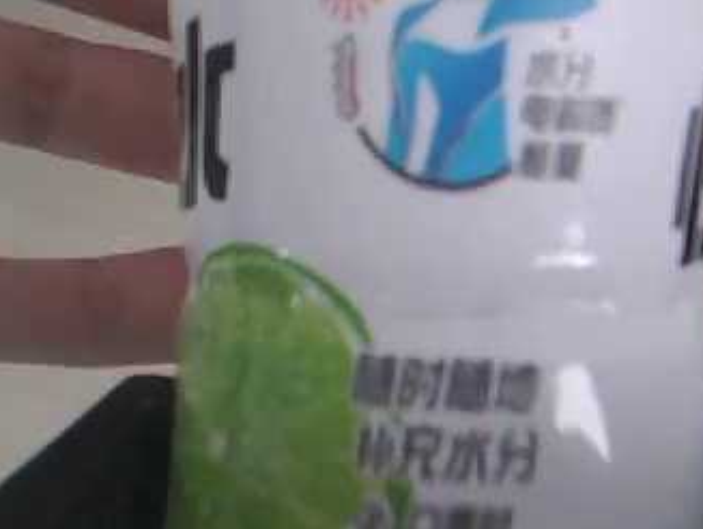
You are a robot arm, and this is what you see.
**camera to the point at <407, 229> distance pls
Roughly is fine.**
Around 83 mm

**camera to the bottle @ <443, 229> distance pls
Roughly is fine.**
Around 83 mm

**camera to the point at <9, 499> distance pls
Roughly is fine.**
Around 88 mm

**camera to the point at <600, 495> distance pls
Roughly is fine.**
Around 85 mm

**camera to the point at <342, 7> distance pls
Roughly is fine.**
Around 83 mm

**camera to the point at <474, 108> distance pls
Roughly is fine.**
Around 82 mm

